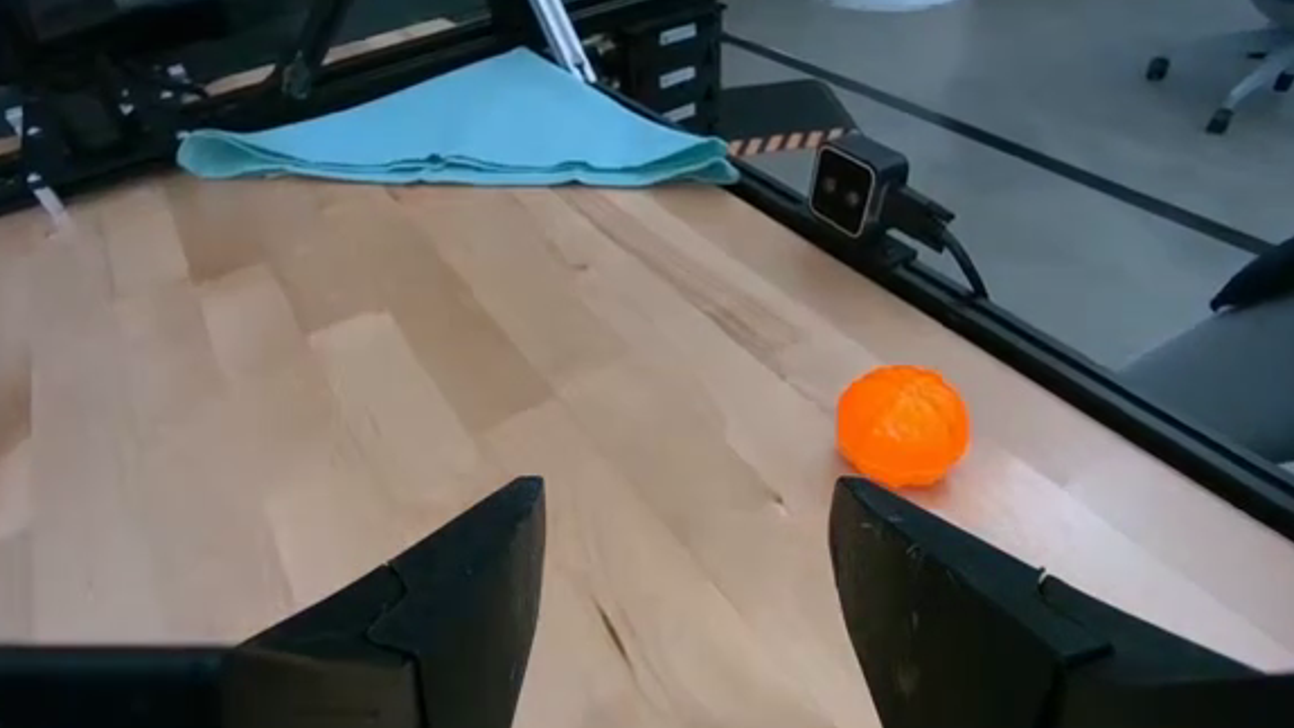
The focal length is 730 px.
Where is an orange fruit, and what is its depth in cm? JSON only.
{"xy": [902, 427], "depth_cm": 28.8}
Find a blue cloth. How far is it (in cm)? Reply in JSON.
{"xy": [449, 134], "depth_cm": 56.5}
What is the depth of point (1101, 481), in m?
0.299
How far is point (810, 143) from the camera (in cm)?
221.5
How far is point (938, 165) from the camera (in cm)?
205.7
